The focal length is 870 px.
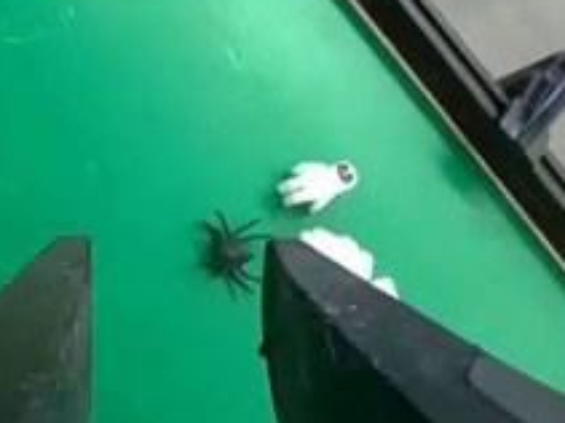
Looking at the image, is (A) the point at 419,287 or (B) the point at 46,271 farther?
(A) the point at 419,287

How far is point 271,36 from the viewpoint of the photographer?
15.19 inches

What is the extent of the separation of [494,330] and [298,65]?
0.143 meters

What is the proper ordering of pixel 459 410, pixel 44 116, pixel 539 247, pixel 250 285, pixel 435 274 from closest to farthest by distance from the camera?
1. pixel 459 410
2. pixel 44 116
3. pixel 250 285
4. pixel 435 274
5. pixel 539 247

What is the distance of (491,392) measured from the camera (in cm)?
7.3

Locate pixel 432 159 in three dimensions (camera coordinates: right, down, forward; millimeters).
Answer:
(66, -25, 420)

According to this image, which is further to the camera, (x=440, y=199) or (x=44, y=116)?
(x=440, y=199)

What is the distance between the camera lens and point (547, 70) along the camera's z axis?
17.68 inches

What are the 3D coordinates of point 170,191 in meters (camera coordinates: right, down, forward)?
(-0.043, -0.008, 0.330)

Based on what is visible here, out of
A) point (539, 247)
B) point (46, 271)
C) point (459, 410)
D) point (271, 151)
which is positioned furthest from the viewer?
point (539, 247)

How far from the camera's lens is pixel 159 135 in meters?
0.335

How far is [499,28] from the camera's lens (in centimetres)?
198.0

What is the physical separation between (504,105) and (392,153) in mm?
67

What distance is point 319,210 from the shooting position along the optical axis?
37.0 cm

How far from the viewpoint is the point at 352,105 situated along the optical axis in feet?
1.314

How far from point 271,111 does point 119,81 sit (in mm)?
71

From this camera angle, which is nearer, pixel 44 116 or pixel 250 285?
pixel 44 116

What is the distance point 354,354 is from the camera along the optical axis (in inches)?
3.16

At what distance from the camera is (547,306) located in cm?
43.3

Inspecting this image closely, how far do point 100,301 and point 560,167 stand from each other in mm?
245

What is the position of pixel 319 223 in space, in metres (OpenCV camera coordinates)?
(0.014, 0.004, 0.368)

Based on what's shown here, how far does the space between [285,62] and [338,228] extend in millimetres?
76

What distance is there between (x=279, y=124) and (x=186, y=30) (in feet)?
0.183
